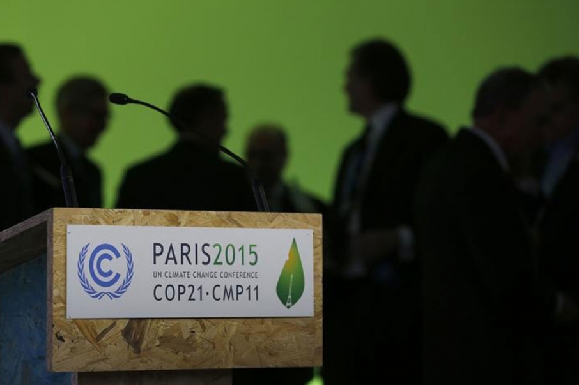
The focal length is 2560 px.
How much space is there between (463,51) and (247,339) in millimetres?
8388

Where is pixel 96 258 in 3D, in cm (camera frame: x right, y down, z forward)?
(-32, 11, 428)

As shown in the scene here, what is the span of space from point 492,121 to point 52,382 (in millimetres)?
2745

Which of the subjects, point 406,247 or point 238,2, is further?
point 238,2

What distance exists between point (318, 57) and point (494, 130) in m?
5.27

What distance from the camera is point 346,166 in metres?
9.22

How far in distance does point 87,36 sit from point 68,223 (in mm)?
7545

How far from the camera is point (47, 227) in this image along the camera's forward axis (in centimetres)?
426

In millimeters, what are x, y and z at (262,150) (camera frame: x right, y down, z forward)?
(-111, -170, 10477)

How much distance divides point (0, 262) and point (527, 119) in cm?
274

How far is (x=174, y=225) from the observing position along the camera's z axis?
444 centimetres

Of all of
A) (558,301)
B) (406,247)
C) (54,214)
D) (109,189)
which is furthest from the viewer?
(109,189)

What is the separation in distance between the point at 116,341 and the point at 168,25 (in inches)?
305

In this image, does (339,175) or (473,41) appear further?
(473,41)

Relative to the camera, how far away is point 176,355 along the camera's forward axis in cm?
441

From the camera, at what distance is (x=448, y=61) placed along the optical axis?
12.7m

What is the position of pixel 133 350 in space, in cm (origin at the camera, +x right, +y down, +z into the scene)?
(-26, 27, 434)

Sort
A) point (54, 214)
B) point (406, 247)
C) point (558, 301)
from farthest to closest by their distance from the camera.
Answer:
point (406, 247) > point (558, 301) > point (54, 214)

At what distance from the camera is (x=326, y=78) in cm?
1246

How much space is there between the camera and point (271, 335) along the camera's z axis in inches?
181

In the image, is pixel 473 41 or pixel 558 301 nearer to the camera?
pixel 558 301

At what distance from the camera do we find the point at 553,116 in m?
9.02

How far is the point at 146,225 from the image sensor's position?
4.39 metres
